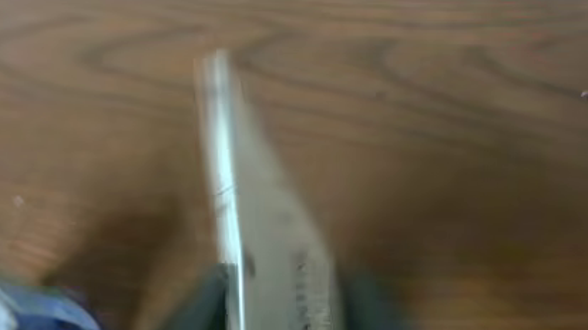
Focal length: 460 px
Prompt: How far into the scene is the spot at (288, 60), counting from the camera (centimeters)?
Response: approx. 34.1 cm

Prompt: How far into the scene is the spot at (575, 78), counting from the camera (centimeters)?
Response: approx. 30.1 cm

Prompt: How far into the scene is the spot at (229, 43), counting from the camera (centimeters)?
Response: approx. 35.6 cm

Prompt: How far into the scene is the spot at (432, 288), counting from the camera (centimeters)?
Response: approx. 26.0 cm

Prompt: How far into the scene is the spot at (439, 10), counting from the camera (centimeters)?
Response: approx. 34.0 cm

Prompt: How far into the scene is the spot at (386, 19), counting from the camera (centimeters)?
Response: approx. 34.4 cm

